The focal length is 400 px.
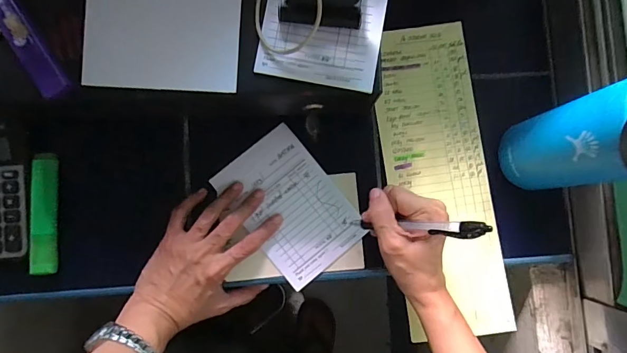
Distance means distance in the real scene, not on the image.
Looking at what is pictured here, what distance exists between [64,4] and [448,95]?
37.3cm

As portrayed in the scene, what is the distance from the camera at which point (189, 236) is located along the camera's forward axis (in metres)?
0.393

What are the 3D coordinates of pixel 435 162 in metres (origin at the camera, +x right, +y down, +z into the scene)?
(0.131, -0.015, 0.432)

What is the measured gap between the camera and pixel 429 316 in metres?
0.352

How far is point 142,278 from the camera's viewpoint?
1.304 feet

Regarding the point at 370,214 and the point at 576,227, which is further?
the point at 576,227

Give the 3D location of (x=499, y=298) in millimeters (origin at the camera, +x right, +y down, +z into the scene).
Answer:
(193, 127, 420)

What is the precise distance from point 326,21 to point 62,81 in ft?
0.721

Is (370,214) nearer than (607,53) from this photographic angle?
Yes

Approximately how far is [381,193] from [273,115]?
15.0 centimetres

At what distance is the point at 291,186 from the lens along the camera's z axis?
16.68 inches

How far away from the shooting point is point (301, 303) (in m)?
1.139

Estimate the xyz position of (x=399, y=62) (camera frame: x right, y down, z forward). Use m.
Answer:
(0.094, -0.124, 0.439)

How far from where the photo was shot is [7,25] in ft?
1.044

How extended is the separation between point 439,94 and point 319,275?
0.232 metres

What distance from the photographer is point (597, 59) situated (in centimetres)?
39.8

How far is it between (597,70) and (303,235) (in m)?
0.336

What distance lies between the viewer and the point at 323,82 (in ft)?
1.095

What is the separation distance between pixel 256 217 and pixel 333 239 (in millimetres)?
83

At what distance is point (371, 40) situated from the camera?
339mm

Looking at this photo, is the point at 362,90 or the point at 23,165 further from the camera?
the point at 23,165
